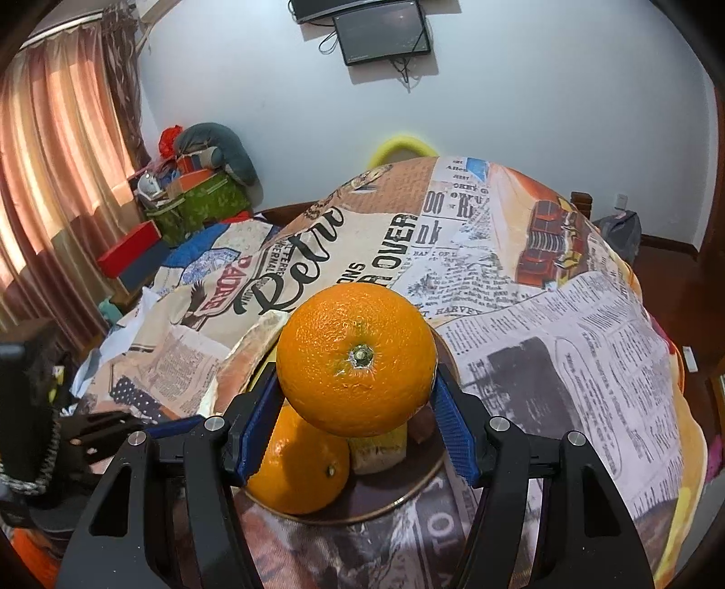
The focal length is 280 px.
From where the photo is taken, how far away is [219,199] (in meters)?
1.396

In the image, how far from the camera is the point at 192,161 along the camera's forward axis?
1297 millimetres

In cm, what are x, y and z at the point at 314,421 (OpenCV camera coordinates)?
(-1.4, 4.3, 9.3)

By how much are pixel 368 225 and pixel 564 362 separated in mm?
359

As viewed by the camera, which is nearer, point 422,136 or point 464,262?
point 464,262

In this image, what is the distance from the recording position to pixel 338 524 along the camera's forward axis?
13.1cm

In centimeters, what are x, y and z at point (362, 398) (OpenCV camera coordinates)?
(0.3, 3.2, 8.7)

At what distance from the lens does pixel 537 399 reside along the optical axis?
165 millimetres

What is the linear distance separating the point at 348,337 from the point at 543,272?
0.290 meters

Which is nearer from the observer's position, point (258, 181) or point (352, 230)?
point (352, 230)

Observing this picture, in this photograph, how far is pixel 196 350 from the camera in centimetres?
26.9

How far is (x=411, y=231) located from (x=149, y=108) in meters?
2.266

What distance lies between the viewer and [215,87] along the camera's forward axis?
1.153 metres

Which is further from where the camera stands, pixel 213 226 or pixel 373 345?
pixel 213 226

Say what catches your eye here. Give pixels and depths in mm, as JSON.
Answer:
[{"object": "plate", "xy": [408, 494], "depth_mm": 133}]

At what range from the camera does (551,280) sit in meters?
0.260

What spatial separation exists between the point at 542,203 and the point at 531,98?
38.89 inches

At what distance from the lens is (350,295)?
0.334 feet
